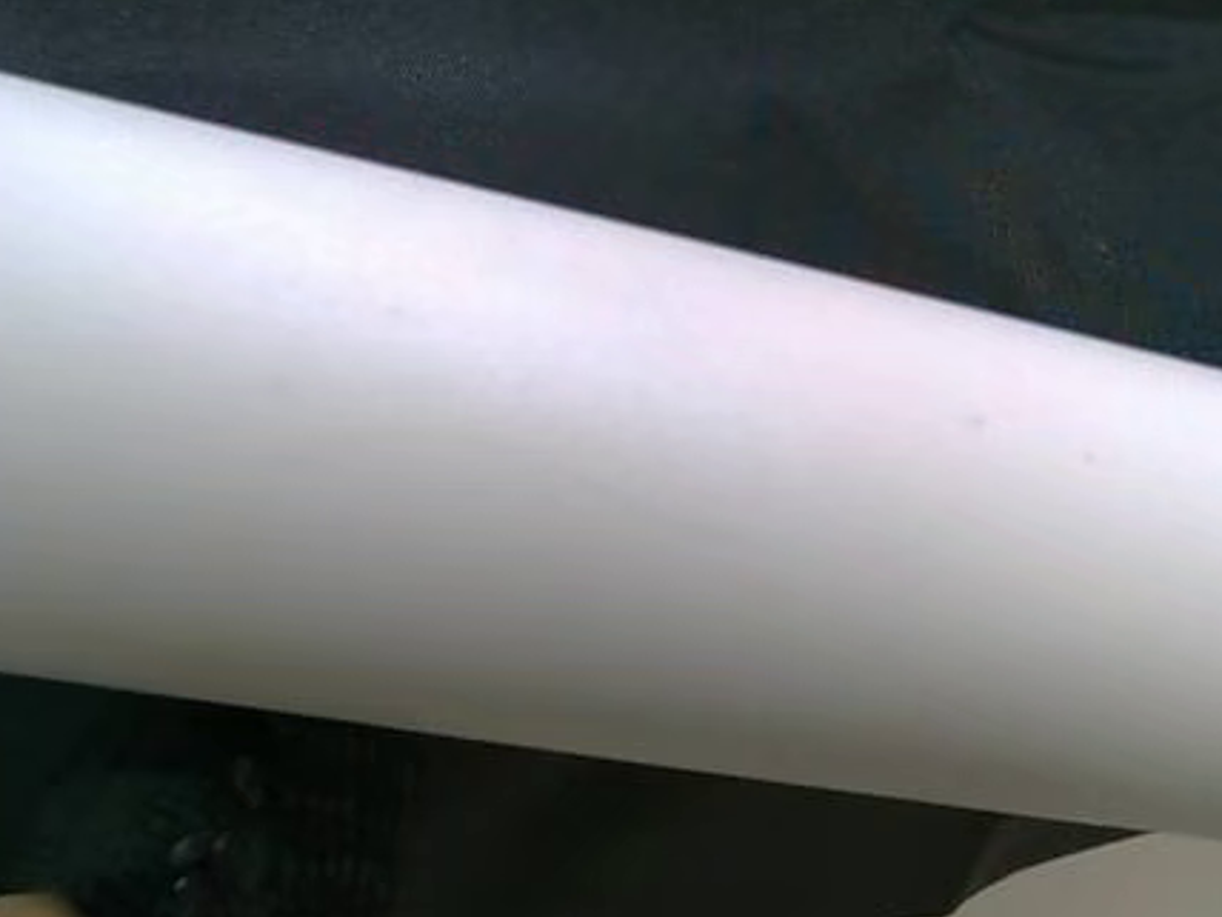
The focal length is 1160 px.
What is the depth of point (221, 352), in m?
0.06
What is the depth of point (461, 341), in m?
0.06
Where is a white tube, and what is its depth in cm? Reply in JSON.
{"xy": [206, 409], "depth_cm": 5.5}
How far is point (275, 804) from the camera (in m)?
0.07
